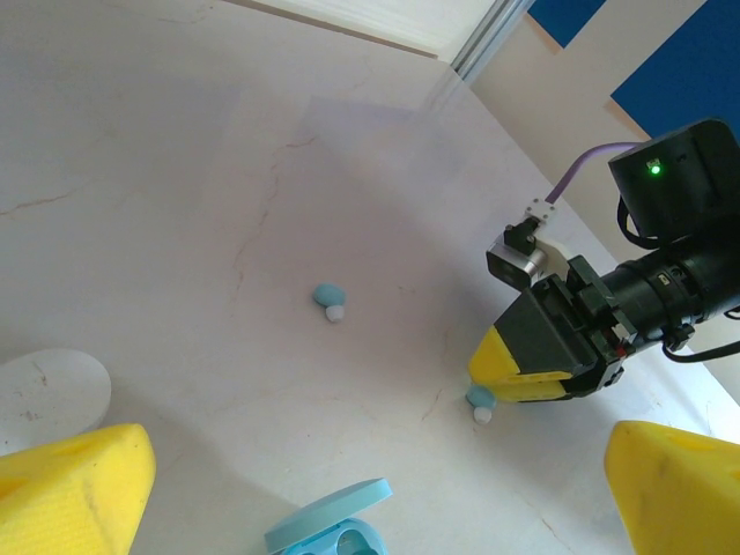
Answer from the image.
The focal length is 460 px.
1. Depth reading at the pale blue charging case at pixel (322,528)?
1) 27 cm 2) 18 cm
2) 18 cm
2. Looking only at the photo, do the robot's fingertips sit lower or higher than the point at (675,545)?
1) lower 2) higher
2) higher
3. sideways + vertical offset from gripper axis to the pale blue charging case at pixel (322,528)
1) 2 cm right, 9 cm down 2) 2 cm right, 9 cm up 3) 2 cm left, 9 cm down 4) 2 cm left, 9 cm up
3) 2 cm left, 9 cm down
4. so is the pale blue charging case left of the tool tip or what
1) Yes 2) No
1) Yes
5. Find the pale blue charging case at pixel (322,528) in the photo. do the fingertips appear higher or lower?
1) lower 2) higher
2) higher
